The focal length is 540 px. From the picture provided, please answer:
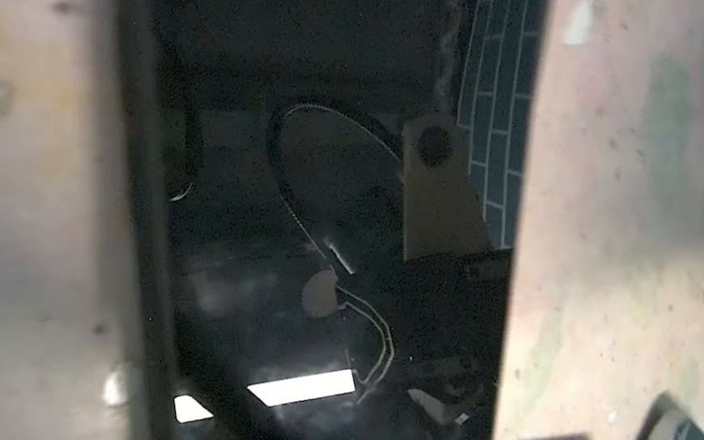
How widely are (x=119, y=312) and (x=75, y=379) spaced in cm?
1.1

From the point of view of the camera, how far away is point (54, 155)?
0.218 ft

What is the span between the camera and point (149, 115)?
73 millimetres

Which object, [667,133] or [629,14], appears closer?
[629,14]

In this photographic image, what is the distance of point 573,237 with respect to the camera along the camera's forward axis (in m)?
0.165

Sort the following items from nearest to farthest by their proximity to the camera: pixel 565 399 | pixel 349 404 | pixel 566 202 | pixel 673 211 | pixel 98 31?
1. pixel 98 31
2. pixel 349 404
3. pixel 566 202
4. pixel 565 399
5. pixel 673 211

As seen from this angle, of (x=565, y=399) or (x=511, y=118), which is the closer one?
(x=511, y=118)

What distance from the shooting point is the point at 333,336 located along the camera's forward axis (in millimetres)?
99

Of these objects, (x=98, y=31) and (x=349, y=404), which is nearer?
(x=98, y=31)

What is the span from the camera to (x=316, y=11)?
0.292 feet

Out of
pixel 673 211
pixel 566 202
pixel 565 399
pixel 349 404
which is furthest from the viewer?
pixel 673 211

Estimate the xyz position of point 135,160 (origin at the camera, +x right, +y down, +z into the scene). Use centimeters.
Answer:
(-3.1, -0.8, 7.4)

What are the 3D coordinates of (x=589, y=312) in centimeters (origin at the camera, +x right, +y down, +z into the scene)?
(7.1, 2.8, 18.2)

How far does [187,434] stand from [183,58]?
0.180 feet

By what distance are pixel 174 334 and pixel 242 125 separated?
1.26 inches

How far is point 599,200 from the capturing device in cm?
17.1

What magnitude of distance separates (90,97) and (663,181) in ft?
0.607

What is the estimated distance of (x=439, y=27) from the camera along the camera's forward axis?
105 mm

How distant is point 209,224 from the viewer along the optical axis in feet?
0.270

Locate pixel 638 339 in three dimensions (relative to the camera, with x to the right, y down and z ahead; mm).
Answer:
(101, 41, 215)

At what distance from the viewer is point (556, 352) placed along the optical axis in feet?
0.568

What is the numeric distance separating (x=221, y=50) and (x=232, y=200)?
21 mm

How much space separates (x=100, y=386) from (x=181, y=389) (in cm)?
1.3
